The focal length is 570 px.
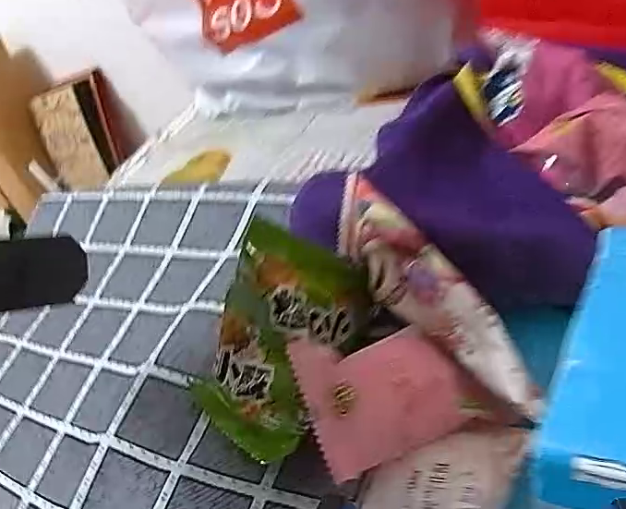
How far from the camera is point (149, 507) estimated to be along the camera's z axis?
20.7 cm

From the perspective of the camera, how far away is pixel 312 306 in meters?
0.204

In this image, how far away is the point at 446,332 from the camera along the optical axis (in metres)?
0.182

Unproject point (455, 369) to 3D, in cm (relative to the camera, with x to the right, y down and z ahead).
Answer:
(4.6, 3.7, 17.9)

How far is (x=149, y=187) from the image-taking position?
0.377 metres

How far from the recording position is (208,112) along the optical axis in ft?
1.604

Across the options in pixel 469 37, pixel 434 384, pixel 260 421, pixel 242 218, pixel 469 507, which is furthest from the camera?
pixel 469 37

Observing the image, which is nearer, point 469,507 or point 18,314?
point 469,507

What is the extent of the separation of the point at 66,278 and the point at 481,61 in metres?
0.216

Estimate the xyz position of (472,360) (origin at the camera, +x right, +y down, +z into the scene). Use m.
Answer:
(0.050, 0.033, 0.171)

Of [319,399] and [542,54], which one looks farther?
[542,54]

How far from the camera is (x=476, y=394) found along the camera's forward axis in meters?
0.171

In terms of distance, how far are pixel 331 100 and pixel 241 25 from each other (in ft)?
0.302

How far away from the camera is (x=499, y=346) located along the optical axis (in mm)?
166

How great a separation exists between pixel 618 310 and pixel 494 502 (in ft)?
0.226

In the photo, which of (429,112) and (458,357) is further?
(429,112)

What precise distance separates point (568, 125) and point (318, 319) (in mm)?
116

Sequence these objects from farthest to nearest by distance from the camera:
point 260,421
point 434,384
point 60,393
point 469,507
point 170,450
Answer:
point 60,393 > point 170,450 > point 260,421 > point 434,384 > point 469,507

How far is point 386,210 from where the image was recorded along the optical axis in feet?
0.694

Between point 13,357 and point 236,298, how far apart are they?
0.203 metres

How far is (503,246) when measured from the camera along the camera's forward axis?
0.656 ft

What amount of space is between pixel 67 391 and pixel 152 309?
0.064 metres

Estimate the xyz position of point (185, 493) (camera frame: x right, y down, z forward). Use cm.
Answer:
(-5.5, 8.9, 20.7)
